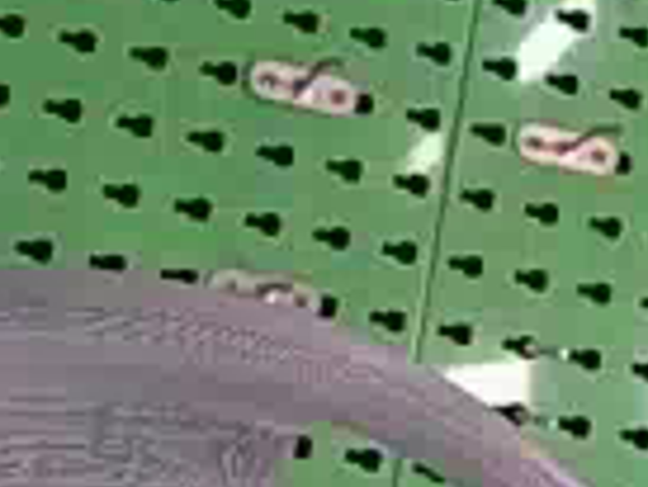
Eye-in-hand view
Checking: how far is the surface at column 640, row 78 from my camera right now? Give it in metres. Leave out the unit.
0.783
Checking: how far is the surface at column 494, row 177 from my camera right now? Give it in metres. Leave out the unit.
0.751
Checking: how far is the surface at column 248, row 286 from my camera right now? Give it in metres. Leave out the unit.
0.709
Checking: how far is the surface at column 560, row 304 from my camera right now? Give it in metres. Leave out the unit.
0.744
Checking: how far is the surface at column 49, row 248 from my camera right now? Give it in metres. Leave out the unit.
0.702
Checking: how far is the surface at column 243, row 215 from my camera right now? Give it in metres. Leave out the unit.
0.716
